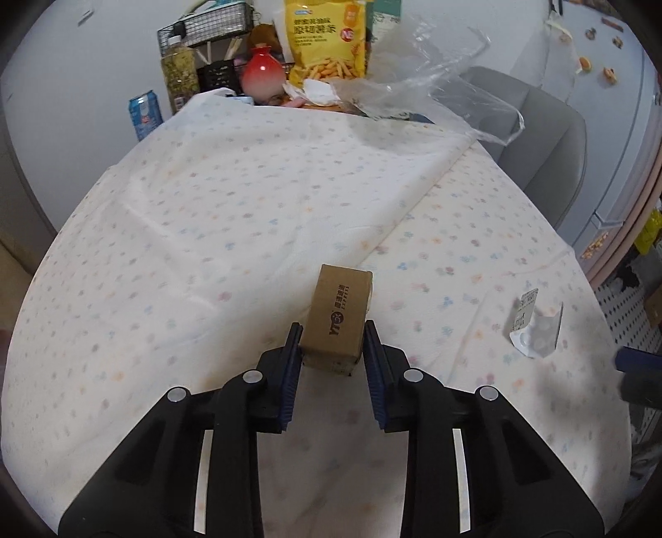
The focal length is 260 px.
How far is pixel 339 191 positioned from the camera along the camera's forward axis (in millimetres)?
235

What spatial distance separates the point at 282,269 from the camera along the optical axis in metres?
0.164

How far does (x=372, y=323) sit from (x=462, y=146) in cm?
32.4

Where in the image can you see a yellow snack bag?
(325, 42)

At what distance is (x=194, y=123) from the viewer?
9.98 inches

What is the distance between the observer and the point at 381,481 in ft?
0.300

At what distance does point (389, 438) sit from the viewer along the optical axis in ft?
0.352

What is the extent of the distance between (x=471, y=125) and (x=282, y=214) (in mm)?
366

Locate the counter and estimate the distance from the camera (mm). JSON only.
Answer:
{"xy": [207, 232], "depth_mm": 200}

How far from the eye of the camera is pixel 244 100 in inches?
12.22

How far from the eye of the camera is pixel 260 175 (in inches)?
10.07

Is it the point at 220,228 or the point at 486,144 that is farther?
the point at 486,144

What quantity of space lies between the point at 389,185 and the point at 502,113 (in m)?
0.278

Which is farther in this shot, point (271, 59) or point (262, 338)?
point (271, 59)

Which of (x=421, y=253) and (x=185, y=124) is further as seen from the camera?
(x=185, y=124)

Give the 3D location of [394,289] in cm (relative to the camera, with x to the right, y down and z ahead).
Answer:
(4.3, 1.6, 16.7)

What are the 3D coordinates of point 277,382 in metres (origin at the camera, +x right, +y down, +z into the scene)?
(-0.018, 0.040, 0.079)

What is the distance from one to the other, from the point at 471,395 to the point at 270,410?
0.066m

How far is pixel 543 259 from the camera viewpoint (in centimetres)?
18.7

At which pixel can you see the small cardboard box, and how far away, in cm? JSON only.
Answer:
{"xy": [340, 319], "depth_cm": 10.9}
